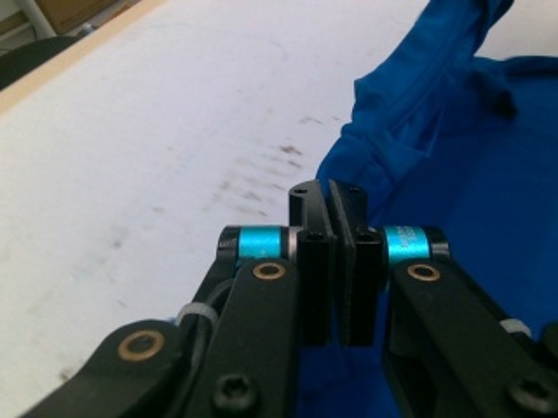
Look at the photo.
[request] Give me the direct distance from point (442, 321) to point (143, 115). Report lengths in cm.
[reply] about 30.2 centimetres
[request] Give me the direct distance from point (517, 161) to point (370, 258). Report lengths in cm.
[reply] about 19.4 centimetres
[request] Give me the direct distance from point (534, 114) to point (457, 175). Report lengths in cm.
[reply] about 7.9 centimetres
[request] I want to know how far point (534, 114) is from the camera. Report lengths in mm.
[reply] about 246 millimetres
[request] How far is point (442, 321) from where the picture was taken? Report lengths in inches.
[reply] about 2.4 inches
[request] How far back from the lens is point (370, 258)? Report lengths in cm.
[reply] about 8.2 centimetres
